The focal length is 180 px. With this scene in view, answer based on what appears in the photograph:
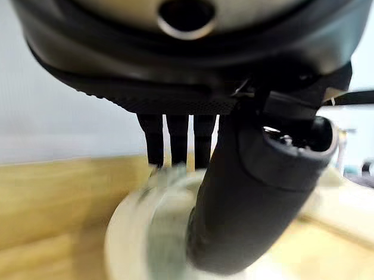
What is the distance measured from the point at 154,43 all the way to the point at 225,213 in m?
0.06

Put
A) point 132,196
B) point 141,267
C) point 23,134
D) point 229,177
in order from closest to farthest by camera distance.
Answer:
point 229,177 < point 141,267 < point 132,196 < point 23,134

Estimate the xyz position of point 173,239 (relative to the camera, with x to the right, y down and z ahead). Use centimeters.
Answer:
(-1.0, 7.5, 13.5)

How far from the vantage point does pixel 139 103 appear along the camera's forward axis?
0.07 meters

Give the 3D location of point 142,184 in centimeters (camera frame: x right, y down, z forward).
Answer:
(-5.6, 5.5, 22.8)

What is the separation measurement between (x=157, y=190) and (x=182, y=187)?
19mm

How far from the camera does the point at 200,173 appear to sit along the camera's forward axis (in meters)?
0.13

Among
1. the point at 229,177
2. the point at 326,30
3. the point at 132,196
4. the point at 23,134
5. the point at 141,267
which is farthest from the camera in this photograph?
the point at 23,134

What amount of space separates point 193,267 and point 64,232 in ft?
0.50

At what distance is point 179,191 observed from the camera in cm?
12.9

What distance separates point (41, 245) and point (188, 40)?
22.5 cm

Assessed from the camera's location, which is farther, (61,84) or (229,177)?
(61,84)

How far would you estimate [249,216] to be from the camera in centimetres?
6.4

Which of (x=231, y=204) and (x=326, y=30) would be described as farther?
(x=231, y=204)

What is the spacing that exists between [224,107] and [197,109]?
11mm

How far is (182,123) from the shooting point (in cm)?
13.8

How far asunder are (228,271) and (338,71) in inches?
3.77

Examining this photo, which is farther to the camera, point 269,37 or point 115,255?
point 115,255

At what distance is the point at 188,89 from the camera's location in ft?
0.19

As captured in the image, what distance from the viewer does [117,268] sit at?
11.6 centimetres

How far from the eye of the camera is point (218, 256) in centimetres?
8.2

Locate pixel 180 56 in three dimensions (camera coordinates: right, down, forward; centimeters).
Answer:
(-0.2, -2.2, 4.9)

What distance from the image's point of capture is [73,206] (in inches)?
7.54
